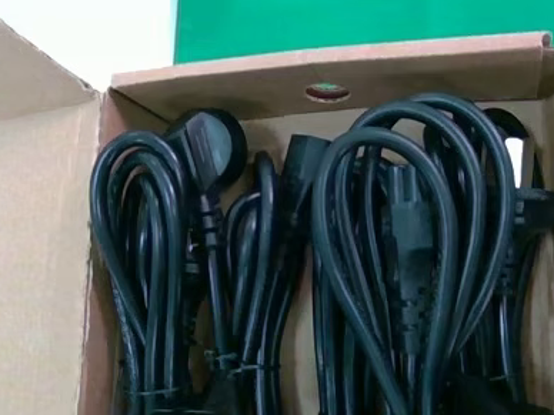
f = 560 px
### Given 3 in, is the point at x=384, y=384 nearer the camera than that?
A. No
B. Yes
A. No

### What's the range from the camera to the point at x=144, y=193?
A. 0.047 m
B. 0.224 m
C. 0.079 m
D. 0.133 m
B. 0.224 m

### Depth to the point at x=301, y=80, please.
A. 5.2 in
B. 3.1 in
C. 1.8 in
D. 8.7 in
D. 8.7 in

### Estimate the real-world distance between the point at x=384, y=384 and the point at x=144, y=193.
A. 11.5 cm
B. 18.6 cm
A. 11.5 cm

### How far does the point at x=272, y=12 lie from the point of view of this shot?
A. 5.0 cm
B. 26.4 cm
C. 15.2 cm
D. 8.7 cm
B. 26.4 cm

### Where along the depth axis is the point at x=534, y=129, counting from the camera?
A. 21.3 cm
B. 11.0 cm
A. 21.3 cm

